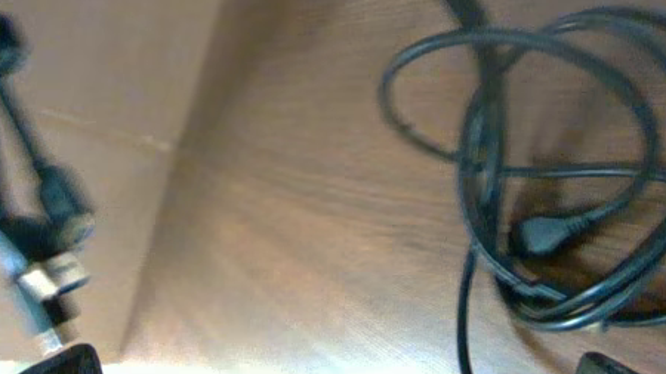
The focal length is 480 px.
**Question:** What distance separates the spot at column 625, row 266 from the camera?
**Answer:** Close to 18.4 centimeters.

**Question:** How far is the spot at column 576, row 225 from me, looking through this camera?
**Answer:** It's roughly 22.5 centimeters from the lens.

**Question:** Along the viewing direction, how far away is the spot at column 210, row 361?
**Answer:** The camera is 53.6 centimeters from the spot at column 210, row 361.

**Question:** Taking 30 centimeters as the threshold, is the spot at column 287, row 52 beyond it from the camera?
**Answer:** Yes.

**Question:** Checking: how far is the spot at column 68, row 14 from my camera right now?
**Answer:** Looks like 72.1 centimeters.

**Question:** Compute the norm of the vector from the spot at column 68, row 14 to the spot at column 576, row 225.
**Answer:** It's about 76.0 centimeters.

